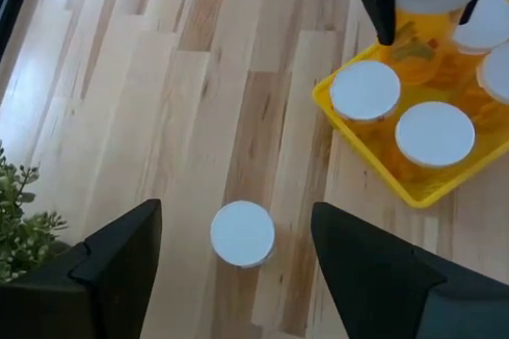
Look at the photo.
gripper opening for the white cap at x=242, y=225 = 4.4 cm
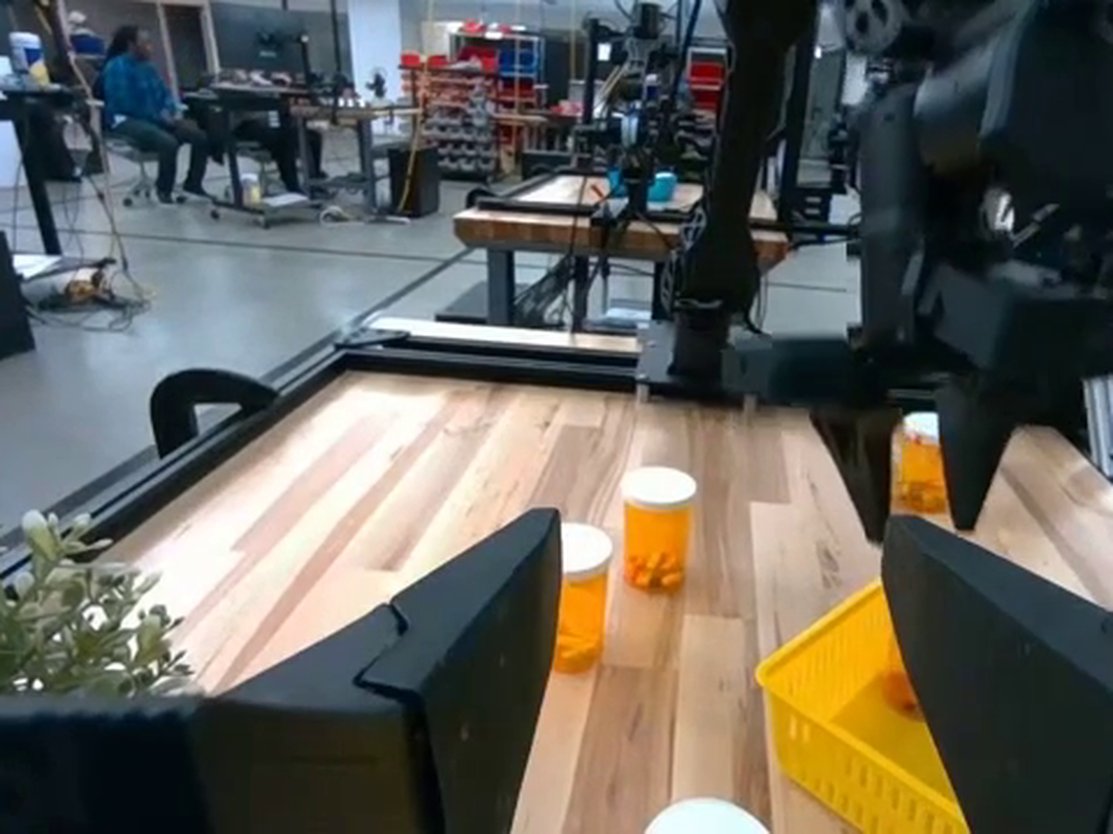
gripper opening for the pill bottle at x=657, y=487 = 3.9 cm
